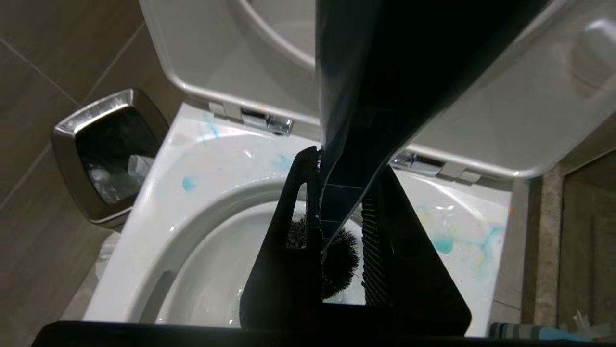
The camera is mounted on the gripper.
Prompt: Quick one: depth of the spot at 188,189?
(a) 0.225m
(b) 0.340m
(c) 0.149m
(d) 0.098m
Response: b

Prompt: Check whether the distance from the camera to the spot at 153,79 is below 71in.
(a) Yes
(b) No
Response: a

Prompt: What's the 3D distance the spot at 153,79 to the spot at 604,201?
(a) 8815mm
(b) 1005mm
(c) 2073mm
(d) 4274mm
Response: b

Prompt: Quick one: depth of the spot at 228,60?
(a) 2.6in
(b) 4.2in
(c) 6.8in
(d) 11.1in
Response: d

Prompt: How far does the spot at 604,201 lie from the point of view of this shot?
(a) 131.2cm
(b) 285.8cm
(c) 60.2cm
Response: c

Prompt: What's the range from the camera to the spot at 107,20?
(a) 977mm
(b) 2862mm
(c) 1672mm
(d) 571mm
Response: d

